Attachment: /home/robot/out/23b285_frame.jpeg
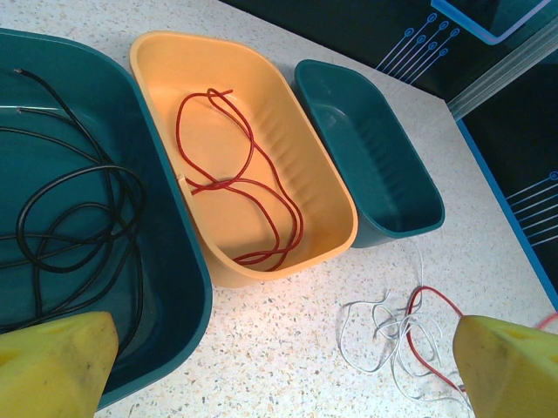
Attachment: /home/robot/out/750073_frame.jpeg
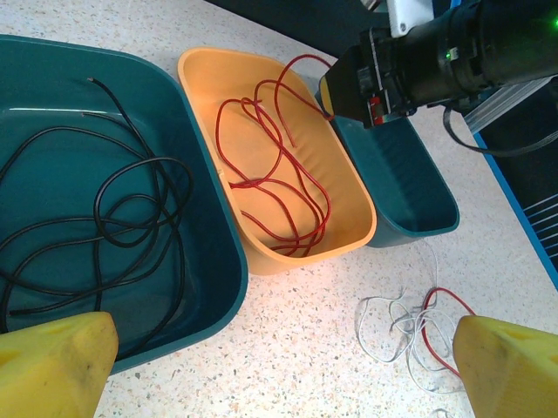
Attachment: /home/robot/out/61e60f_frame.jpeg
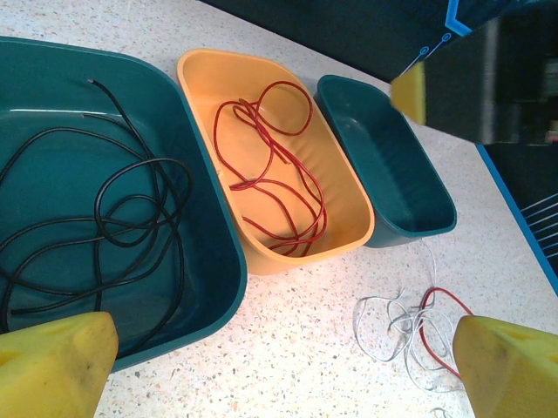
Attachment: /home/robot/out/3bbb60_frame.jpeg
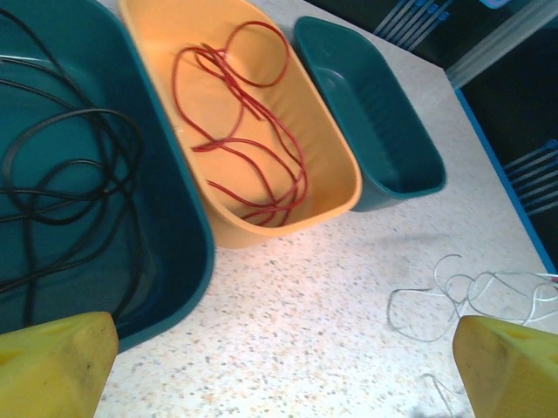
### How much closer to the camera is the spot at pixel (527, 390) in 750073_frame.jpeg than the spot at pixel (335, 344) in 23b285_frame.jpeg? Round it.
10 inches

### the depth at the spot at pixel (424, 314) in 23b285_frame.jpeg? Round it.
about 16 inches

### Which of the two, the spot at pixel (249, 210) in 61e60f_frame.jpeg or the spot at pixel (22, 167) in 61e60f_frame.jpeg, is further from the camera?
the spot at pixel (249, 210) in 61e60f_frame.jpeg

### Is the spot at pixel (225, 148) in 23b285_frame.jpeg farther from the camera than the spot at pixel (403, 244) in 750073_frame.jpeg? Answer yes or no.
no

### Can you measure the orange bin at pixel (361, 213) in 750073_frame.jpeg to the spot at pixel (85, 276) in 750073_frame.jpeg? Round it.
about 10 inches

